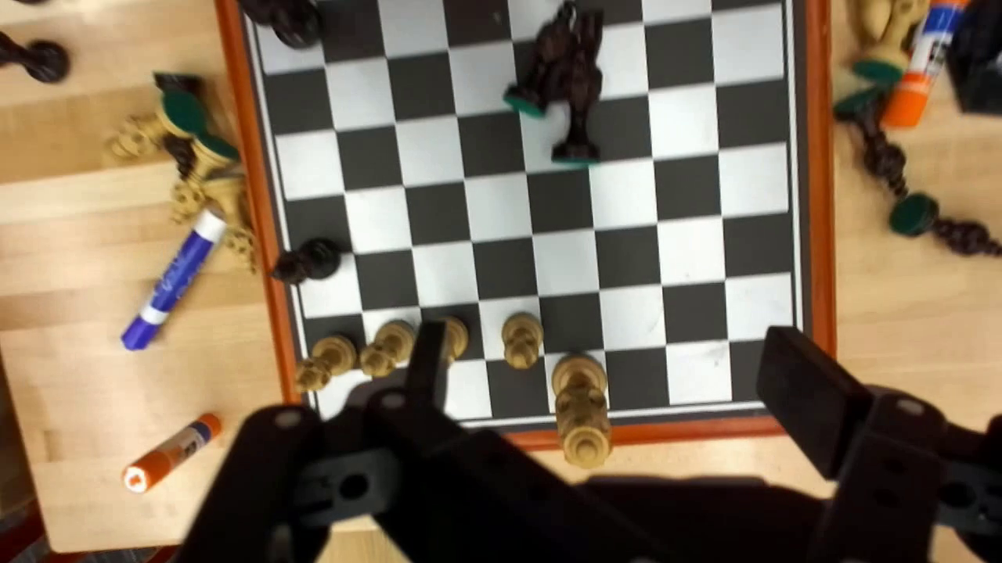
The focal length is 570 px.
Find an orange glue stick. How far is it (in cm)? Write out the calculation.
Position in the image: (173, 452)
Edge pixels: (125, 487), (220, 420)
Apparent size = √((220 − 125)² + (487 − 420)²) = 116 px
Real size ≈ 7.6 cm
Distance from the camera = focal length × real size / apparent size = 570 × 7.6 / 116 = 37.3 cm
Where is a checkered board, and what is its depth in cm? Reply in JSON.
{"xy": [819, 195], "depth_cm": 35.7}
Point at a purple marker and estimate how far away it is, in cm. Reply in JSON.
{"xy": [173, 277], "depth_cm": 39.7}
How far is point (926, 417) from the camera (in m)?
0.11
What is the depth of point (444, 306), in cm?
38.7
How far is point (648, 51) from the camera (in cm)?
35.0
